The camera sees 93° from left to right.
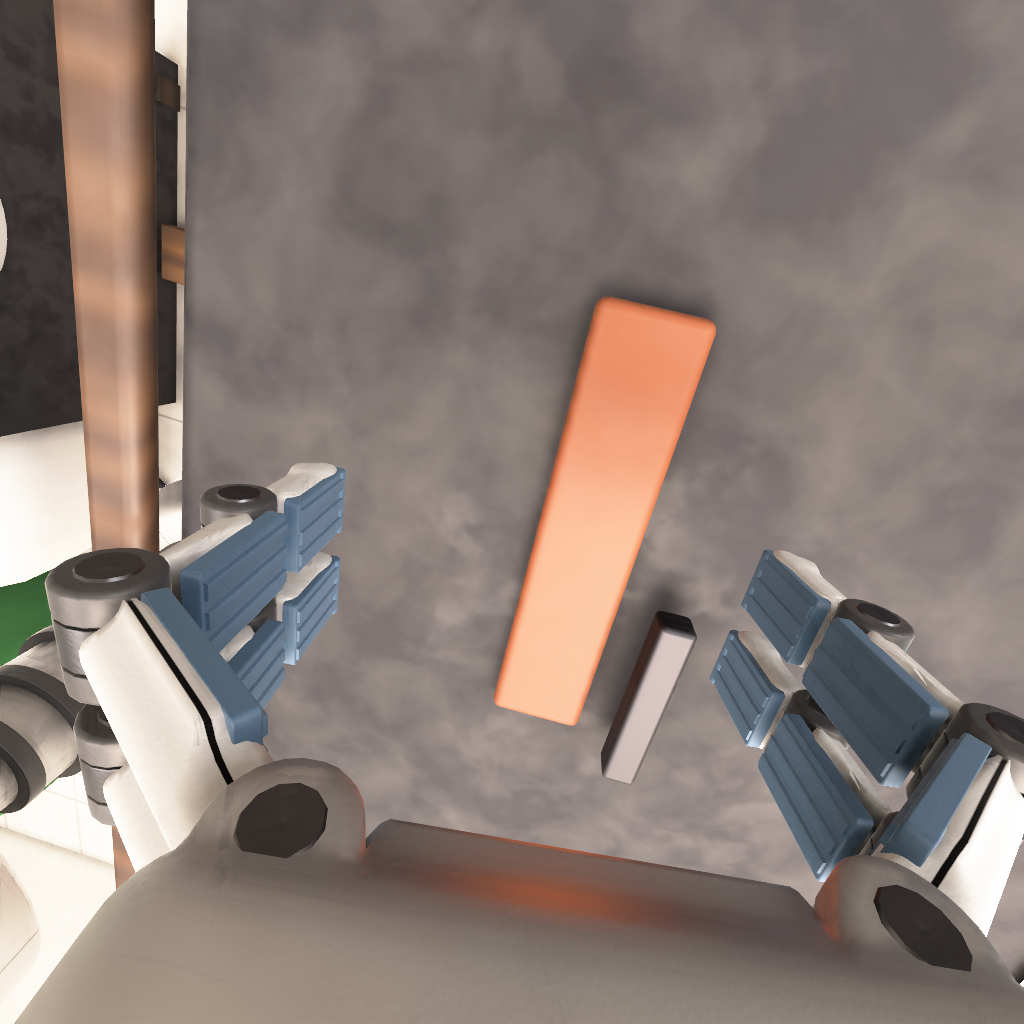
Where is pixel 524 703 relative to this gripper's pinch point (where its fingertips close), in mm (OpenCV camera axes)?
(-2, 86, 125)

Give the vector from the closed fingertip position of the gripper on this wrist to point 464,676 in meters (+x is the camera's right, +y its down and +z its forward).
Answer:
(-0.037, 0.076, 0.139)

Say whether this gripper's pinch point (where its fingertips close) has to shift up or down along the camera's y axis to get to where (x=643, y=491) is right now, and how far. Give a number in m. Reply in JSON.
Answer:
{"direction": "up", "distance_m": 0.030}

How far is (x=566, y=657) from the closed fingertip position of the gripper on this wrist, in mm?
126

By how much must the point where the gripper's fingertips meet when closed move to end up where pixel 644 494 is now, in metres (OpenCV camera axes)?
(0.051, -0.028, 0.073)

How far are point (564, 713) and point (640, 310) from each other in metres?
0.21

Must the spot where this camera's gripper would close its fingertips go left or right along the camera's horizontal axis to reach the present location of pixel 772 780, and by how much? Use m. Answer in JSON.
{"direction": "right", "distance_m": 0.054}

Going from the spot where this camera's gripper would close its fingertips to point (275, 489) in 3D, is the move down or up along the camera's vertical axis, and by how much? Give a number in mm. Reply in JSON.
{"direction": "up", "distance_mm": 26}

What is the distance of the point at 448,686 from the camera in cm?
29.1

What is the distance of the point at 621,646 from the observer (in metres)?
0.27

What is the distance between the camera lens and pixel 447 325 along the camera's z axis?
217 millimetres

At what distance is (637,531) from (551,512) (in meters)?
0.04

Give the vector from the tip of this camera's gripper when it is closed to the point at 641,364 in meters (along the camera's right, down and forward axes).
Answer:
(0.045, -0.081, 0.054)

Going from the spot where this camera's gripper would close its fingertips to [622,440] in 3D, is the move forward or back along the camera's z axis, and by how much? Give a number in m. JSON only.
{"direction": "forward", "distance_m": 0.066}

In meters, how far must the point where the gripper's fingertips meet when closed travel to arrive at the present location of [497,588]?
0.12

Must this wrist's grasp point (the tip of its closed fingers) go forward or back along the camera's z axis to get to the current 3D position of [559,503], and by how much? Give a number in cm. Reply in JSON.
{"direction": "forward", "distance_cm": 8.0}

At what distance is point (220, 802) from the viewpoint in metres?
0.05

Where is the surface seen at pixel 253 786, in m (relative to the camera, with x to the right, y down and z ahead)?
(-0.025, 0.027, 0.048)

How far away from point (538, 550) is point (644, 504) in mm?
55

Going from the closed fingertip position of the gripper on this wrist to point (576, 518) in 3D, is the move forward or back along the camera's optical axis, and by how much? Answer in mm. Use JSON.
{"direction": "forward", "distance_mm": 82}
